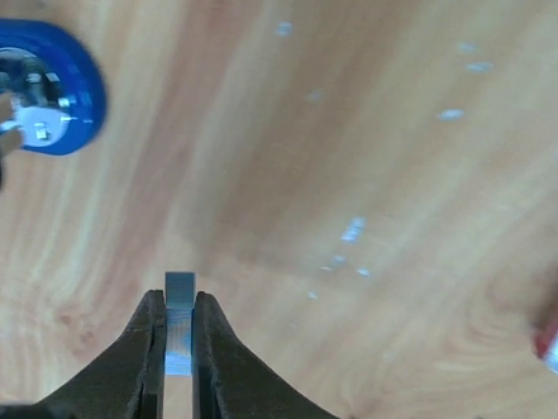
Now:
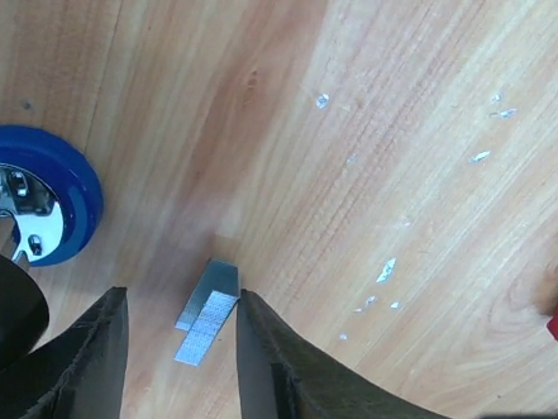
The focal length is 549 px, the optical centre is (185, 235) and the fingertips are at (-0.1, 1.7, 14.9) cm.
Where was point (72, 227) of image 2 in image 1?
[75, 122]
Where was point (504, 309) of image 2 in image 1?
[486, 307]
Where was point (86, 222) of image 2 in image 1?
[87, 120]
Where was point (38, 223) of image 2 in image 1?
[50, 114]
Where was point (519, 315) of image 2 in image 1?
[505, 319]
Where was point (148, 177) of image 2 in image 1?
[135, 86]
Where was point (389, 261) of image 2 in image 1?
[355, 219]
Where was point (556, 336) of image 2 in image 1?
[537, 350]
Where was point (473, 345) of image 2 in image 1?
[453, 342]
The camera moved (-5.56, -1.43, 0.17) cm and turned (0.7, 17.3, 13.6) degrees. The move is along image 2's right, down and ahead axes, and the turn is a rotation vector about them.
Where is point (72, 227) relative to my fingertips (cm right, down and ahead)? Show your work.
Same point in image 1: (75, 122)
Lens distortion: small
With the camera's turn undone = (75, 122) rotated by (-0.7, -17.3, -13.6) degrees = (-140, 169)
Disparity in x = -140 - 72 = -212 px
Pixels from centre = -140 - 185 = -325 px
Depth = (focal length * move right - pixels from centre * move ahead) / disparity = (549 * (-5.56) - (-325) * 0.17) / (-212) = (-3052.44 - (-55.25)) / (-212) = -2997.19 / (-212) = 14.1 cm
Right of the camera = (x - centre x) * depth / focal length = (72 - 185) * 14.1 / 549 = -2.9 cm
Down from the camera = (y - centre y) * depth / focal length = (227 - 235) * 14.1 / 549 = -0.2 cm
Offset = (right, down, depth) - fingertips = (-2.9, -0.2, 14.1) - (-0.1, 1.7, 14.9) = (-2.8, -1.9, -0.8) cm
Is that point where the fingertips would close? no
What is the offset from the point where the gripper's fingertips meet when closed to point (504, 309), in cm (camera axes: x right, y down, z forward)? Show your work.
Same point in image 1: (486, 307)
Lens distortion: small
With the camera's turn undone = (486, 307) rotated by (-0.7, -17.3, -13.6) degrees = (305, 259)
Disparity in x = 305 - 504 = -199 px
Pixels from centre = 305 - 185 = 120 px
Depth = (focal length * move right - pixels from centre * move ahead) / disparity = (549 * (-5.56) - 120 * 0.17) / (-199) = (-3052.44 - 20.4) / (-199) = -3072.84 / (-199) = 15.4 cm
Right of the camera = (x - centre x) * depth / focal length = (504 - 185) * 15.4 / 549 = 8.9 cm
Down from the camera = (y - centre y) * depth / focal length = (309 - 235) * 15.4 / 549 = 2.1 cm
Offset = (right, down, depth) - fingertips = (8.9, 2.1, 15.4) - (-0.1, 1.7, 14.9) = (9.0, 0.4, 0.5) cm
Is that point where the fingertips would close? no
